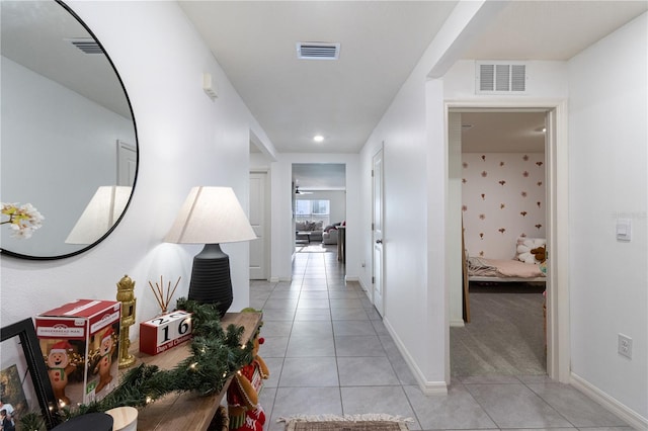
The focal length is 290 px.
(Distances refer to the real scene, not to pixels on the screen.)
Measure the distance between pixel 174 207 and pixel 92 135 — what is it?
61 centimetres

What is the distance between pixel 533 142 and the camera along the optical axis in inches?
184

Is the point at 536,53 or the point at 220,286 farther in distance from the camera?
the point at 536,53

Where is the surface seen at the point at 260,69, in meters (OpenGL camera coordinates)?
(-0.49, 1.12, -2.24)

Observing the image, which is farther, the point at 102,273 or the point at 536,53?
the point at 536,53

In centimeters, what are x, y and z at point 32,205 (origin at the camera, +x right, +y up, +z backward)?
(-72, 2, -73)

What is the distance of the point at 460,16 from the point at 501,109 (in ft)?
3.08

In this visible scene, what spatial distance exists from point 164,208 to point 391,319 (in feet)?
8.00

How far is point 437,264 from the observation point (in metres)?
2.02

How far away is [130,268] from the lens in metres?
1.15

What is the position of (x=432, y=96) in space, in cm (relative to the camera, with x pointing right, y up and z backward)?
(75, 82, -201)

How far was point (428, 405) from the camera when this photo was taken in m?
1.90

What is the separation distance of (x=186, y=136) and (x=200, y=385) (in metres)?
1.28

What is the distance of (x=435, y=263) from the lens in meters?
2.02

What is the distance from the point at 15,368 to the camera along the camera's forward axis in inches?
25.5

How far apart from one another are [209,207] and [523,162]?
234 inches

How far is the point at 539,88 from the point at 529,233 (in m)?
4.13

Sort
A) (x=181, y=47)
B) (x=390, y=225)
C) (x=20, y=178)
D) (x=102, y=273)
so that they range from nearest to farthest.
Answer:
1. (x=20, y=178)
2. (x=102, y=273)
3. (x=181, y=47)
4. (x=390, y=225)

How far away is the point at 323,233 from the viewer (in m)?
11.5

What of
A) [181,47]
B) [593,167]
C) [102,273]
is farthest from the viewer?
[593,167]

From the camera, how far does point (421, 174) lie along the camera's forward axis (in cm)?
212

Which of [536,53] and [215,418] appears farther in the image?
[536,53]

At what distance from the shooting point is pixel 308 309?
3.82 metres
